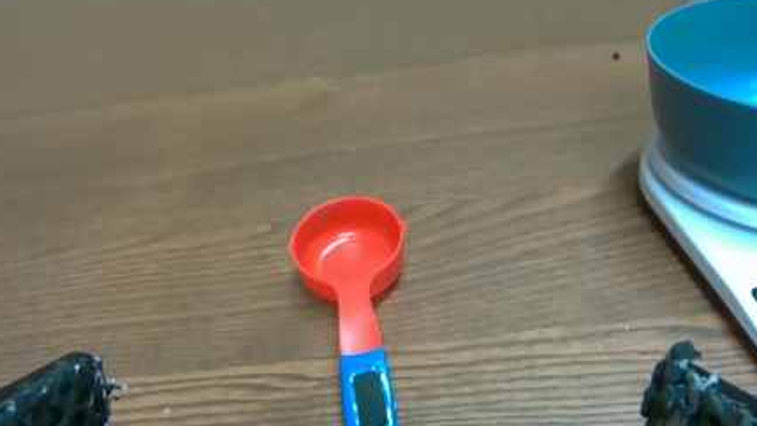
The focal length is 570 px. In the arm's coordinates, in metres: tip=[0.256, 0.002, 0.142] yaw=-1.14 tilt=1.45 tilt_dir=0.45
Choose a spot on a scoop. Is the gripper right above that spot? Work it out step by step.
Scoop: at (345, 242)
Spot straight below the gripper: below the picture
Error right in the picture ≈ -0.038 m
Error up in the picture ≈ 0.205 m
Picture right, in the arm's axes = (cos(yaw), sin(yaw)) = (cos(-1.14), sin(-1.14)) = (0.418, -0.909)
Picture up, in the arm's axes = (-sin(yaw), cos(yaw)) = (0.909, 0.418)
Move = error right * picture right + error up * picture up = -0.038 * (0.418, -0.909) + 0.205 * (0.909, 0.418) = (0.170, 0.120) m
New position = tip + move = (0.256, 0.002) + (0.170, 0.120) = (0.426, 0.122) m
Length of the move = sqrt(0.170^2 + 0.120^2) = 0.208 m
Lined up (within 0.02 m)? 0.208 >= 0.02, so no
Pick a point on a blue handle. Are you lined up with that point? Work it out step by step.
Blue handle: at (367, 374)
Spot straight below the gripper: below the picture
Error right in the picture ≈ -0.022 m
Error up in the picture ≈ 0.107 m
Picture right, in the arm's axes = (cos(yaw), sin(yaw)) = (cos(-1.14), sin(-1.14)) = (0.418, -0.909)
Picture up, in the arm's axes = (-sin(yaw), cos(yaw)) = (0.909, 0.418)
Move = error right * picture right + error up * picture up = -0.022 * (0.418, -0.909) + 0.107 * (0.909, 0.418) = (0.088, 0.065) m
New position = tip + move = (0.256, 0.002) + (0.088, 0.065) = (0.344, 0.067) m
Length of the move = sqrt(0.088^2 + 0.065^2) = 0.109 m
Lined up (within 0.02 m)? 0.109 >= 0.02, so no
